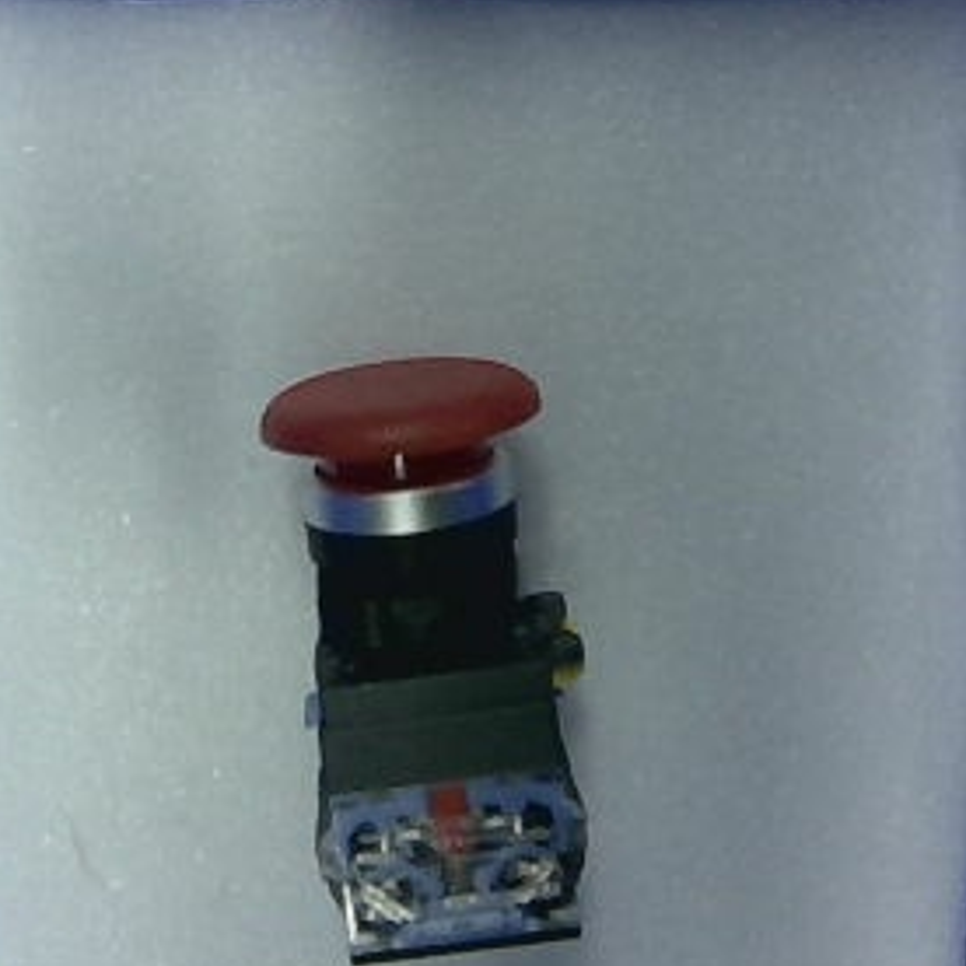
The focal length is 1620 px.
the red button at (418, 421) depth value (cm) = 21.0
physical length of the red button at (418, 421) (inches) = 1.4
